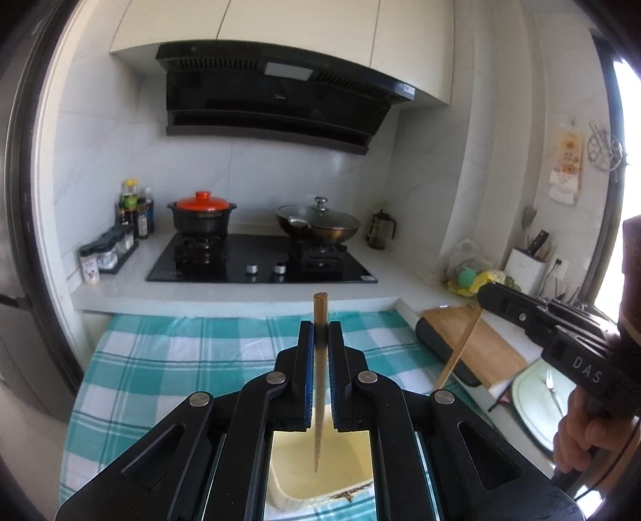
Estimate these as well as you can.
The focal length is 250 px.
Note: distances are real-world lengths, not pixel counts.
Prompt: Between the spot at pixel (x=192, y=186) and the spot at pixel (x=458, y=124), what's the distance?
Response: 112.6 cm

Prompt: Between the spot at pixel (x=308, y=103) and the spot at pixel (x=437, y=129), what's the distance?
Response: 53.5 cm

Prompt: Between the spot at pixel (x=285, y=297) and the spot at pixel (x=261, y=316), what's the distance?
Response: 8.4 cm

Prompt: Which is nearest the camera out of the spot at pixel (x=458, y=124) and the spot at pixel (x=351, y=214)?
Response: the spot at pixel (x=458, y=124)

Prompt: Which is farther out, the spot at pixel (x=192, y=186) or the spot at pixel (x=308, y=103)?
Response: the spot at pixel (x=192, y=186)

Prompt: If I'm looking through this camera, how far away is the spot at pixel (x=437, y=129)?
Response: 84.2 cm

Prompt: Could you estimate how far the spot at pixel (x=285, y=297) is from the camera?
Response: 66.3 cm

